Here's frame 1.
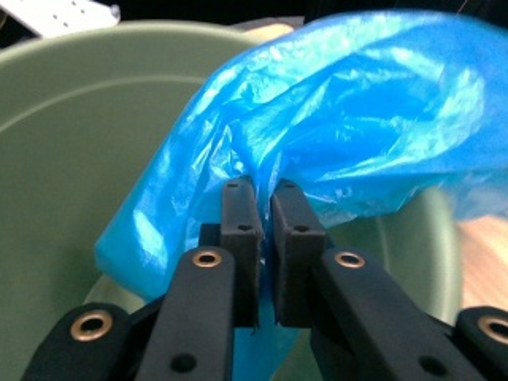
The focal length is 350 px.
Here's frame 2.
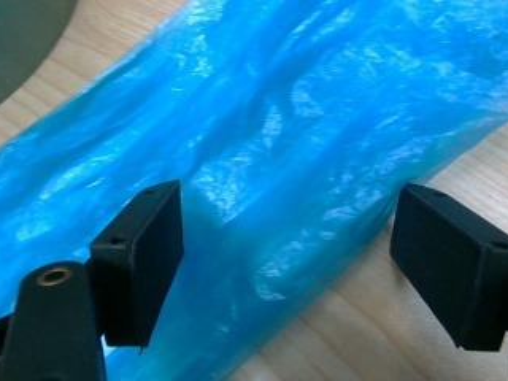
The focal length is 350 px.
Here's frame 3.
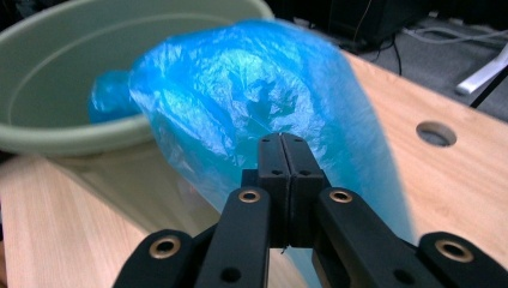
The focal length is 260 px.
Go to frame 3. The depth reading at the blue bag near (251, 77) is 6in.
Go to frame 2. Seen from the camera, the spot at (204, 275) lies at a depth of 4in.
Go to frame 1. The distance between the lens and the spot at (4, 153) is 7in.
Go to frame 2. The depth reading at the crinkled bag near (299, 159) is 4in.
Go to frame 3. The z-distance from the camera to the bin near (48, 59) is 9in.
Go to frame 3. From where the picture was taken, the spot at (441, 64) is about 58in away.
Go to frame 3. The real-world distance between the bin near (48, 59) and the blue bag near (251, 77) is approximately 8in.
